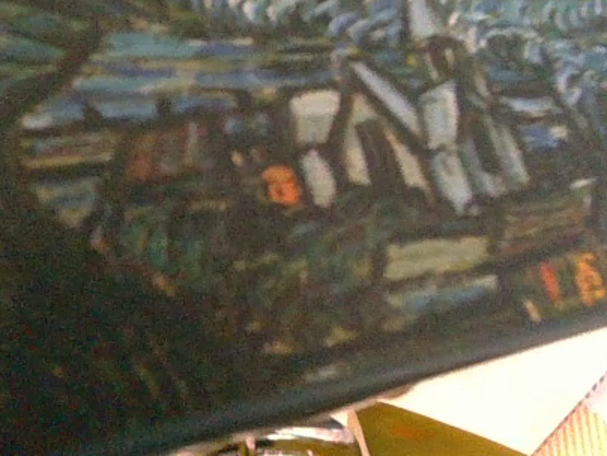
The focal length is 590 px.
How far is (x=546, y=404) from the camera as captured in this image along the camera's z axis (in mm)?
623

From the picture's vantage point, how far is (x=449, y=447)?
76 millimetres

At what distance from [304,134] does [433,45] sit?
0.56 inches

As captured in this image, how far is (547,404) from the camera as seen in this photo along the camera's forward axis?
2.043 feet

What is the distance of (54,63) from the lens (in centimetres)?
4.3

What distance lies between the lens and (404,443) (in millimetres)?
78

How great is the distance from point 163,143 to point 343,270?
0.060ft

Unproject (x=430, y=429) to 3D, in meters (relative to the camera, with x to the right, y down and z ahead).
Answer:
(0.017, 0.027, 0.081)

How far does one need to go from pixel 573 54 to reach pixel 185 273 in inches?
1.61

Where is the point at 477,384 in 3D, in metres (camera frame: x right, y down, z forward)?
(0.138, 0.125, 0.491)

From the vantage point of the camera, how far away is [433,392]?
450 millimetres

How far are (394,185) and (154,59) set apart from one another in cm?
2.3

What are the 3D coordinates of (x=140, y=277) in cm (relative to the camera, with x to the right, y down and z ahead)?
(-1.3, 0.4, 4.6)

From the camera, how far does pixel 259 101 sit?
48 millimetres

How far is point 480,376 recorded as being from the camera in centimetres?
48.5

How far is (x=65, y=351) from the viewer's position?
0.045 m

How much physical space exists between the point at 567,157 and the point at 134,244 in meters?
0.040
